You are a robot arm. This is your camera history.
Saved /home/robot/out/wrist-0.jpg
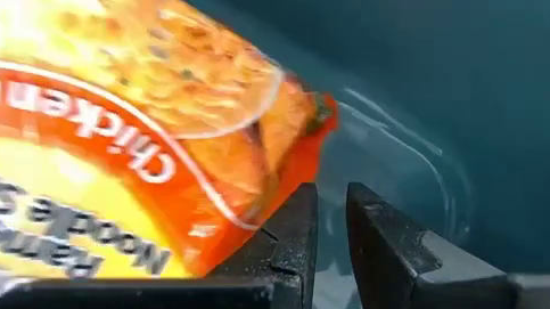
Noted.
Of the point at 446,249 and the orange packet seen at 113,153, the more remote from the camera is the orange packet seen at 113,153.
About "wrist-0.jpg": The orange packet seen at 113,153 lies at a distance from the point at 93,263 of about 3 centimetres.
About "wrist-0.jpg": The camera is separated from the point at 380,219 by 8 centimetres.
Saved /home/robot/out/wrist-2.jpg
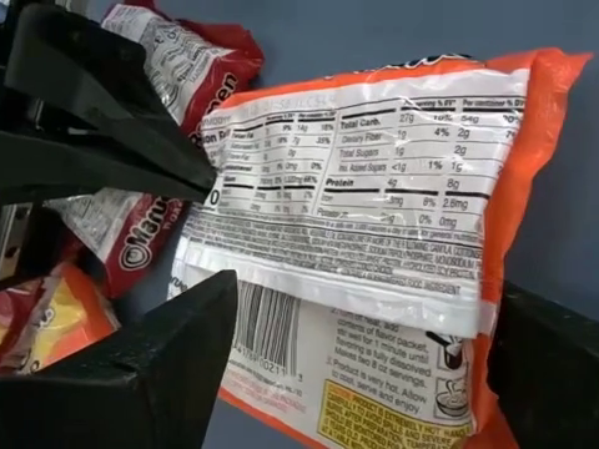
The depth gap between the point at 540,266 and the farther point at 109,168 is 6 centimetres.
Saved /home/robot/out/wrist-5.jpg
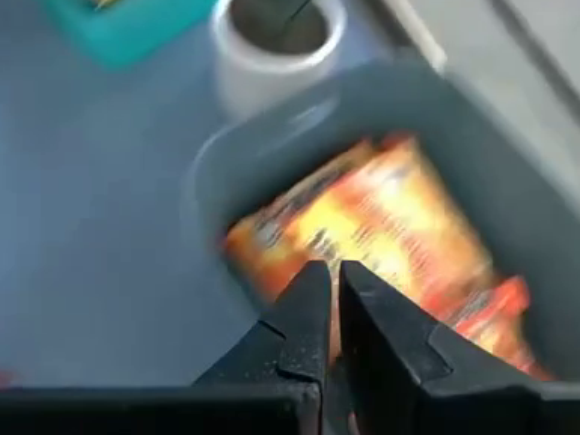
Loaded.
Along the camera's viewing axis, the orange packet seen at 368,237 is 30 centimetres out.
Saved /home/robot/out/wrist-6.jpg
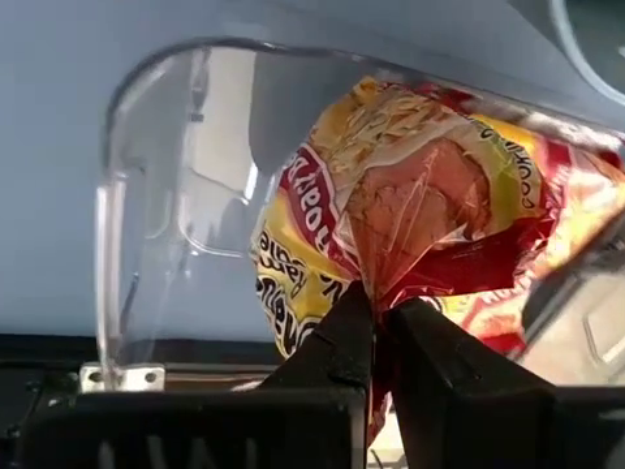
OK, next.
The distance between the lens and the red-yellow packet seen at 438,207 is 10 centimetres.
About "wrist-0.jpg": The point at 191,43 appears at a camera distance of 12 centimetres.
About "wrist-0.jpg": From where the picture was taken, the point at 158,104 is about 11 centimetres away.
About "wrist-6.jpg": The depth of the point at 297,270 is 12 centimetres.
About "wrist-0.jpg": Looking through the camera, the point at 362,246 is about 9 centimetres away.
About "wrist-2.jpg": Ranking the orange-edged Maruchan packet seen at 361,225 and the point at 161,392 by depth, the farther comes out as the orange-edged Maruchan packet seen at 361,225.
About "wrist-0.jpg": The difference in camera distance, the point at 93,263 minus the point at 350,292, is -5 centimetres.
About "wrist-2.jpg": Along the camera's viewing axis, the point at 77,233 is 20 centimetres out.
